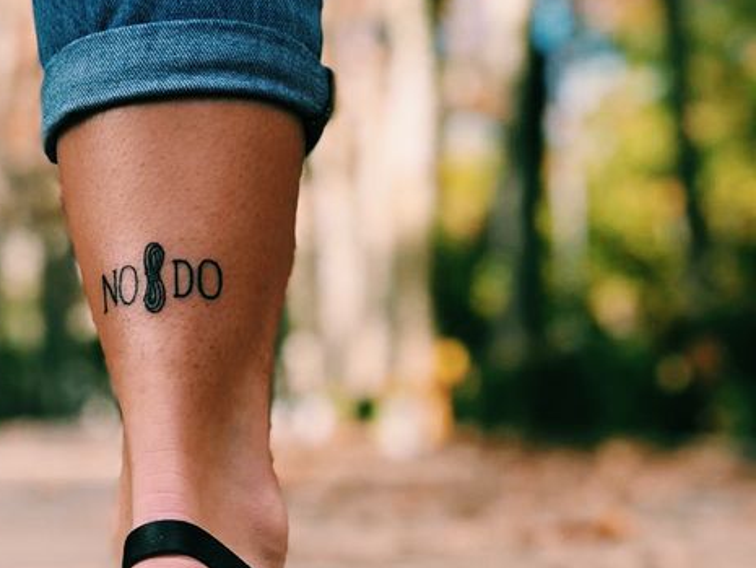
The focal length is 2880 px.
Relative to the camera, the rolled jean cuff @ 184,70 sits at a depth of 116.8 centimeters.
